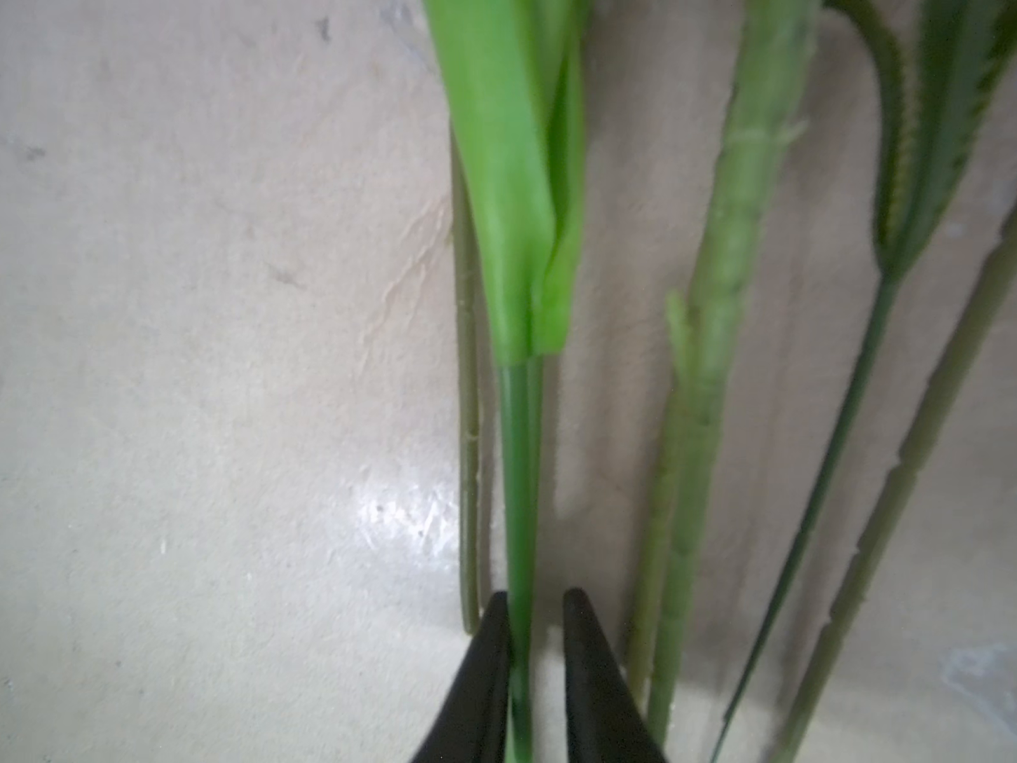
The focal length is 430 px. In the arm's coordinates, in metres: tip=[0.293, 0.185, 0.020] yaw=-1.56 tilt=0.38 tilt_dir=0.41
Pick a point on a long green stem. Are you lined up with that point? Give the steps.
Long green stem: at (988, 297)
Spot straight below the gripper: (546, 596)
Gap right in the picture ≈ 0.084 m
Gap up in the picture ≈ 0.067 m
Picture right, in the arm's axes = (cos(yaw), sin(yaw)) = (cos(-1.56), sin(-1.56)) = (0.011, -1.000)
Picture up, in the arm's axes = (-sin(yaw), cos(yaw)) = (1.000, 0.011)
Move = gap right × picture right + gap up × picture up = 0.084 × (0.011, -1.000) + 0.067 × (1.000, 0.011) = (0.068, -0.083) m
Goal = tip + move = (0.293, 0.185) + (0.068, -0.083) = (0.361, 0.102) m
Distance to move = √(0.068² + (-0.083)²) = 0.107 m
Lined up (within 0.02 m)? 0.107 ≥ 0.02, so no
